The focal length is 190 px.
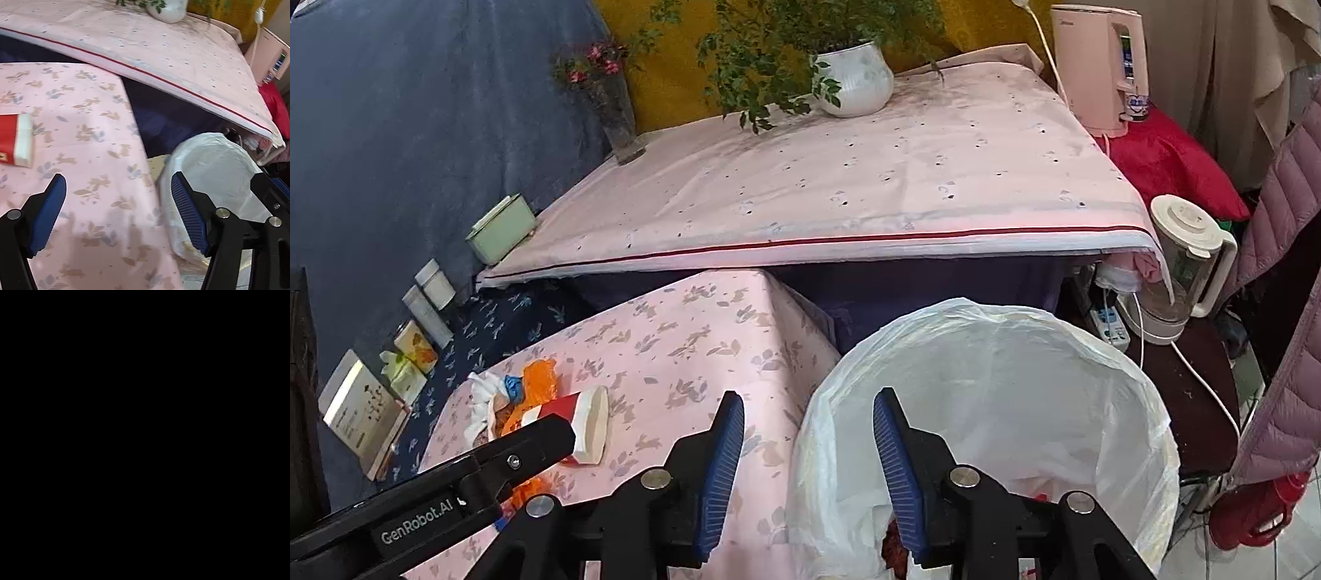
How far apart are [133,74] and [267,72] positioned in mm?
663

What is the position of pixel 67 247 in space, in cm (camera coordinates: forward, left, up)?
(19.7, 8.7, -12.6)

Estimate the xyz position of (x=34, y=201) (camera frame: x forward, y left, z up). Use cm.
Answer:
(8.1, 5.3, -2.9)

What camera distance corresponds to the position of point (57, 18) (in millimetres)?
423

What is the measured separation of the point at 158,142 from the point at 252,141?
41.1cm

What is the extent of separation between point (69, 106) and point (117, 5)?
1.857 feet

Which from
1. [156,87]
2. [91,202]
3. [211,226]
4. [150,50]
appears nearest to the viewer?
[211,226]

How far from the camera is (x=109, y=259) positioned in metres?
0.206

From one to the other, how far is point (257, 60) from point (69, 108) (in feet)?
2.526

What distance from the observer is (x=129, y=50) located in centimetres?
40.8

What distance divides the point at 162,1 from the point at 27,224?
2.442ft

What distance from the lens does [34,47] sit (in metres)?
0.378

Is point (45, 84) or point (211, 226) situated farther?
point (45, 84)

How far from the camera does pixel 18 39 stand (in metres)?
0.359

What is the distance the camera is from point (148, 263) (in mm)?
215

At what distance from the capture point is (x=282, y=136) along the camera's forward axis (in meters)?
0.769

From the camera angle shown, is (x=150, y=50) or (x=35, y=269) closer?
(x=35, y=269)

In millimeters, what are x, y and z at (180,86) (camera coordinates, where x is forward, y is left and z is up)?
(408, -81, 126)

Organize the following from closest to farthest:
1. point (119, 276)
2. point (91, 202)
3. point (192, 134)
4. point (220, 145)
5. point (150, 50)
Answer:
point (119, 276)
point (91, 202)
point (220, 145)
point (150, 50)
point (192, 134)

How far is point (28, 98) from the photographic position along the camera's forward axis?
0.291m

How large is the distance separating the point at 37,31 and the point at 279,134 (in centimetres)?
89.4

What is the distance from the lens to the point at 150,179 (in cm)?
28.9

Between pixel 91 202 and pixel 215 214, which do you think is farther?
pixel 91 202
